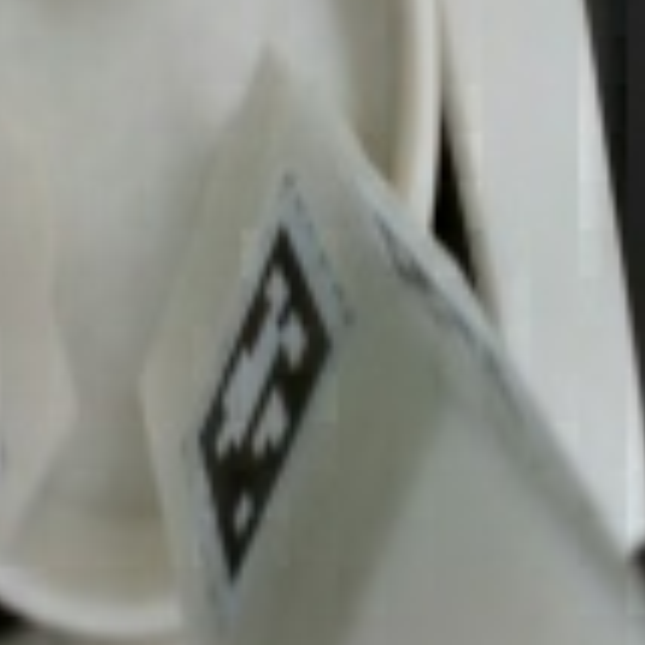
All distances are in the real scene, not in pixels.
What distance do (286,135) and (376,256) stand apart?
2.9 centimetres

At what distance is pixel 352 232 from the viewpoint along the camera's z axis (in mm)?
106

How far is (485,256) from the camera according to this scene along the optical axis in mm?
156

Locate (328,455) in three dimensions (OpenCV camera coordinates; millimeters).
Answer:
(1, 8, 98)

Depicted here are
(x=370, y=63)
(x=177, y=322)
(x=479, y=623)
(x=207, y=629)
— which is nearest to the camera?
(x=479, y=623)

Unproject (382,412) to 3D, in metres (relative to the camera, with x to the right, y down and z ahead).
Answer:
(0.006, 0.005, 0.092)

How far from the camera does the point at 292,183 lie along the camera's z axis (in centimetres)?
12.0

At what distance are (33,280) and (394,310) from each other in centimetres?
7.2

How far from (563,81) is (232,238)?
0.179ft

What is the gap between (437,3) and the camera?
0.483 ft

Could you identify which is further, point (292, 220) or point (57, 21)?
point (57, 21)

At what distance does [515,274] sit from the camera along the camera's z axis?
154 millimetres

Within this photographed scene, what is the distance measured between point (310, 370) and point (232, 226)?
0.030m

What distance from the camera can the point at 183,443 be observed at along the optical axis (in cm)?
12.7

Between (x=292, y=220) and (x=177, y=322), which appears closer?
(x=292, y=220)

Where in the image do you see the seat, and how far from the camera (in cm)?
[207, 51], 16.5 cm

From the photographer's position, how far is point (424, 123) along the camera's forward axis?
0.150 metres

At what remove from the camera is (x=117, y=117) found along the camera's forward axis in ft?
0.545
